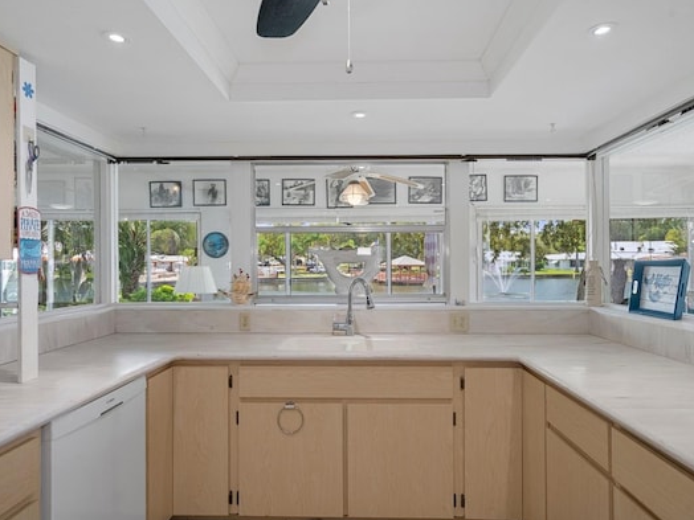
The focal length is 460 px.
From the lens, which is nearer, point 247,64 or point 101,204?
point 247,64

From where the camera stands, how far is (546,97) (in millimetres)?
2121

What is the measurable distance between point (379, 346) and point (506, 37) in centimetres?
158

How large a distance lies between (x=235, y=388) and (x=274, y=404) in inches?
8.0

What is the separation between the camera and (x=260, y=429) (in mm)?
2195

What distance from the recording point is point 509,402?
2.13 m

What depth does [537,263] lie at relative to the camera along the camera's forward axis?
4475 millimetres

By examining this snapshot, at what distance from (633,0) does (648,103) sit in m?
0.98

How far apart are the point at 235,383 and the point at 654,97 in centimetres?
235

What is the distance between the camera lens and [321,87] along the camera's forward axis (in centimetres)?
216

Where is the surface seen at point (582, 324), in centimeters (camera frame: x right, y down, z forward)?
(140, 39, 273)

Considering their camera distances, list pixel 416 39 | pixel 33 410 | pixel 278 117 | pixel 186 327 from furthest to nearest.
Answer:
1. pixel 186 327
2. pixel 278 117
3. pixel 416 39
4. pixel 33 410

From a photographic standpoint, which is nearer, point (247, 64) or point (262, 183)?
point (247, 64)

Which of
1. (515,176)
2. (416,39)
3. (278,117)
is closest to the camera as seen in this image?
(416,39)

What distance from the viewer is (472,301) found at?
9.62 feet

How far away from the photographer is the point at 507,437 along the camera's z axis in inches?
84.0

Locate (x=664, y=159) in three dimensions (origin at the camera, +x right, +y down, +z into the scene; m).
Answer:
(1.57, -0.50, 2.27)

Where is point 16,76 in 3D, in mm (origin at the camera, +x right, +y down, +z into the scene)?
(-1168, -650, 1671)

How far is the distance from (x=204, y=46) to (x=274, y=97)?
16.1 inches

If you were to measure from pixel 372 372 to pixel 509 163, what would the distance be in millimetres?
1690

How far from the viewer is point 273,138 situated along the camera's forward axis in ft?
9.17

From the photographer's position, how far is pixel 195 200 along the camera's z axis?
332 centimetres
